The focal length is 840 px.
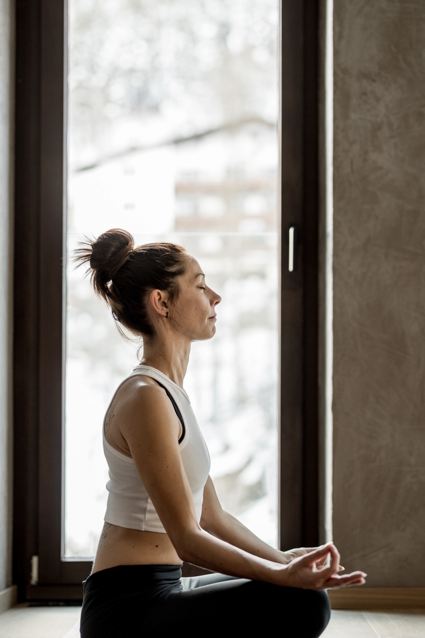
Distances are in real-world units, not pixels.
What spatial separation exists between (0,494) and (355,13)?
190cm

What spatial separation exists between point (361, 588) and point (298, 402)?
0.62 m

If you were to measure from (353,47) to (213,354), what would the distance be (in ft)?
3.61

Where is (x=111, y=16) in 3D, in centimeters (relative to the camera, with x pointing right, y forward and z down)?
(-35, 290, -104)

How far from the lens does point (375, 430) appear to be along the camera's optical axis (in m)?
2.63

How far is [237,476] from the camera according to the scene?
2.85 meters

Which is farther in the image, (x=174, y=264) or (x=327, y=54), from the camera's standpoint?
(x=327, y=54)

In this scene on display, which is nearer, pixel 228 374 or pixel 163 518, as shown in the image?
pixel 163 518

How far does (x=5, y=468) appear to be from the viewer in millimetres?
2734

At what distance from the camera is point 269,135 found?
2.89 meters

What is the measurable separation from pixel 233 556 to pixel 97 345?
4.45 feet

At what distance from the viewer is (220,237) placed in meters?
2.85

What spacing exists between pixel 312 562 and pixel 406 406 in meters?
1.13

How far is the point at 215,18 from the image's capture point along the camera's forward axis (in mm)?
2902

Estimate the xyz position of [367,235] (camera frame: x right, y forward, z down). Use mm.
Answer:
(492, 2659, -264)

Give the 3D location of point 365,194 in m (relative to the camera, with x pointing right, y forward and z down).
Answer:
(0.49, 2.66, -0.40)

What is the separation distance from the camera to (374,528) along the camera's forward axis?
2609 millimetres

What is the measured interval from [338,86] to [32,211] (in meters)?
1.10

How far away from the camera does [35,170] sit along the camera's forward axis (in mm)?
2874

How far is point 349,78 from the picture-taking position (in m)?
2.68
